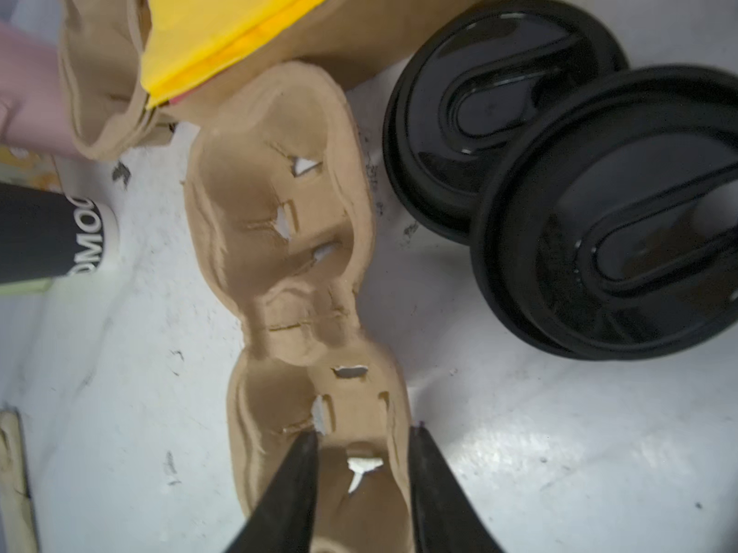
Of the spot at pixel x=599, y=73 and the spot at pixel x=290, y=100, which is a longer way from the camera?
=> The spot at pixel x=290, y=100 is deeper.
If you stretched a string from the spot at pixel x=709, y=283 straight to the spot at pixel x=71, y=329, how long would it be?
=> I get 503 mm.
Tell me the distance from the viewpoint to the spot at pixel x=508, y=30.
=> It's roughly 107 mm from the lens.
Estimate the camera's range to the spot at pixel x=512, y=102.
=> About 109 mm from the camera.
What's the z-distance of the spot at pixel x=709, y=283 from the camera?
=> Estimated at 89 mm.
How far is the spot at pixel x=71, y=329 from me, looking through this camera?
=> 343 mm or so.
